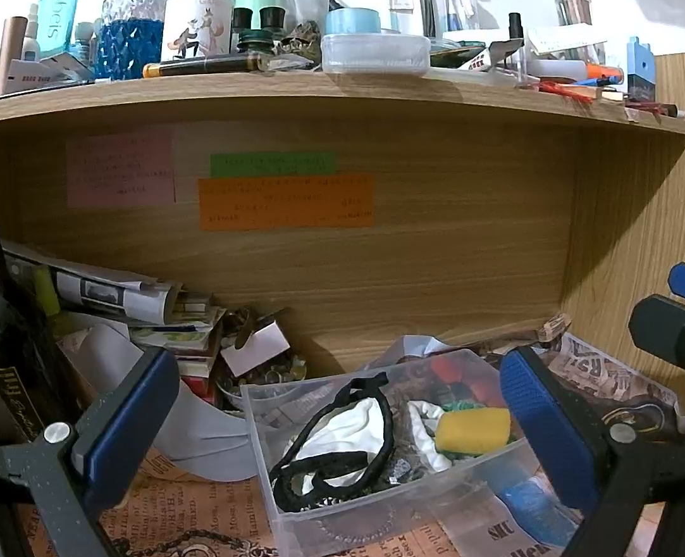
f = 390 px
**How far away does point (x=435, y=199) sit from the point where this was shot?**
47.1cm

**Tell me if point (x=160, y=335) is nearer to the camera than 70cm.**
yes

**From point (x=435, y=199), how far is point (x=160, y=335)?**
35.3cm

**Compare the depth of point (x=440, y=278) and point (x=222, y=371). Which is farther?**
point (x=440, y=278)

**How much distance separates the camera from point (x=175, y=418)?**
33.9cm

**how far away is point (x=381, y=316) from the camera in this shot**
51.1cm

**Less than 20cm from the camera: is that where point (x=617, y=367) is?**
no

